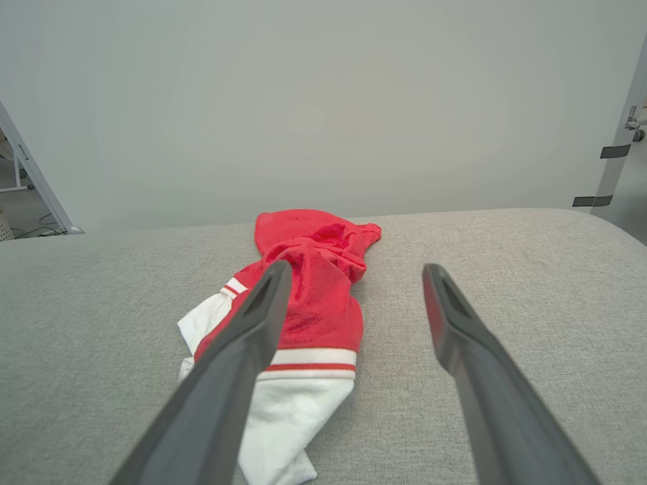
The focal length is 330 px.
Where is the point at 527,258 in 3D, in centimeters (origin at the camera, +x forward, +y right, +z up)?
(33.5, 21.6, -1.7)

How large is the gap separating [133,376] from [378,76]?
1.697ft

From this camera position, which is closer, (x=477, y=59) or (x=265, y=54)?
(x=477, y=59)

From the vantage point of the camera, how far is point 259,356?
3.23 inches

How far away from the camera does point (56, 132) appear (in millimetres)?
708

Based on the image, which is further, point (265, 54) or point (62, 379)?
point (265, 54)

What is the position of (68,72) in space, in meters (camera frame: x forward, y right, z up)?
(0.626, -0.479, 0.320)

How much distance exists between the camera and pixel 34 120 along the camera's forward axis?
703mm

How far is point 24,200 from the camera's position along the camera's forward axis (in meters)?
1.919

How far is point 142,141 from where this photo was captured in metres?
0.680

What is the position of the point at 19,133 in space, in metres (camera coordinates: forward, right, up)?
(0.730, -0.664, 0.239)

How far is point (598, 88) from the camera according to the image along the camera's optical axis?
472mm

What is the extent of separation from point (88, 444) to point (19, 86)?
0.771m

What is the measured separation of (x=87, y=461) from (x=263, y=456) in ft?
0.406

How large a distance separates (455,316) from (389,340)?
0.193 m

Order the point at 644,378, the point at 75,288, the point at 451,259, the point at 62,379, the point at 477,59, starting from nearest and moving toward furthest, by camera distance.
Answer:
the point at 644,378
the point at 62,379
the point at 451,259
the point at 75,288
the point at 477,59

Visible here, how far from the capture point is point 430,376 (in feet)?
0.761

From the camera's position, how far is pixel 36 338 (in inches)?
12.49

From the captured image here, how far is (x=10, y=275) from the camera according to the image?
43.1 cm

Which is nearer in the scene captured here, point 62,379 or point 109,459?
point 109,459

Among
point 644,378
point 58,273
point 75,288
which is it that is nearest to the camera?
point 644,378

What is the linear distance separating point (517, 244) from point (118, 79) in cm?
71.7

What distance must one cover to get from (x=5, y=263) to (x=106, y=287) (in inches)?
8.86
